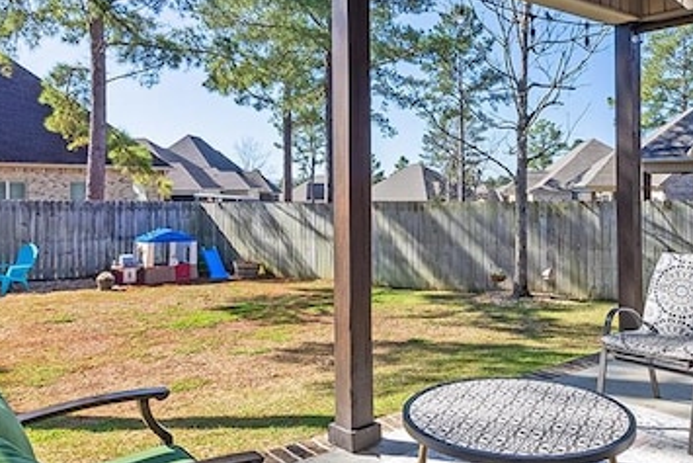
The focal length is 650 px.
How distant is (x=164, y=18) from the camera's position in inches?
444

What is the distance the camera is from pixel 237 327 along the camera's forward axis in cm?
753

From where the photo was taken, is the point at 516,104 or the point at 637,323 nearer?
the point at 637,323

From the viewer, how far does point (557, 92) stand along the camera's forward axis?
9506 millimetres

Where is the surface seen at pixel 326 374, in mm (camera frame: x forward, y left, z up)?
(5415, 141, -1150)

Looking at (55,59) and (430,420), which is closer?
(430,420)

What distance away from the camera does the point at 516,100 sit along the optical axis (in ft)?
30.9

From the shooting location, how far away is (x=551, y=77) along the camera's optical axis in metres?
9.49

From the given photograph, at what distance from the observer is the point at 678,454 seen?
3293 mm

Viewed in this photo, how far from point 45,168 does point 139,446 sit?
581 inches

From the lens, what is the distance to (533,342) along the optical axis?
6.33 meters

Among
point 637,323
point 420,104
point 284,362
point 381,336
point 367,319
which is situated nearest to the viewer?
point 367,319

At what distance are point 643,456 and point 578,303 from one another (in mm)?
5665

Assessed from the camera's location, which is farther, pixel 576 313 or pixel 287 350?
pixel 576 313

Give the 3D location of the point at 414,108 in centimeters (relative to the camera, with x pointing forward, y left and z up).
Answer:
(1372, -148, 263)

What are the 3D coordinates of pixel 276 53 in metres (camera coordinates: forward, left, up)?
(11.77, 1.24, 3.21)

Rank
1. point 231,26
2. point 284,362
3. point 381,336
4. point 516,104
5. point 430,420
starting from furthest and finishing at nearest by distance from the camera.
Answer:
point 231,26 > point 516,104 > point 381,336 > point 284,362 > point 430,420

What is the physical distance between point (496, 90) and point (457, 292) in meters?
5.38

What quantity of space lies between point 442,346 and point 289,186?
11.7 metres

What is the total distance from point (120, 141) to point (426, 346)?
850cm

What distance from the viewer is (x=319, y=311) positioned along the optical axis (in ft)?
27.6

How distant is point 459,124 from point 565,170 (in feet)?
41.4

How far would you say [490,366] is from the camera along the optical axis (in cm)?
546
